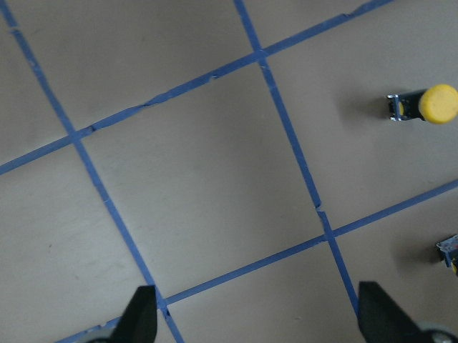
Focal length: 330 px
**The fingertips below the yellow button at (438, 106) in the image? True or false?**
true

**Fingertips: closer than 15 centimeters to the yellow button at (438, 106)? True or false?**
false

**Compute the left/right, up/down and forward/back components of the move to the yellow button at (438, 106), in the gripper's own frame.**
20.4 centimeters right; 10.4 centimeters up; 19.9 centimeters forward

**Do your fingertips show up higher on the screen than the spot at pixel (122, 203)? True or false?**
false

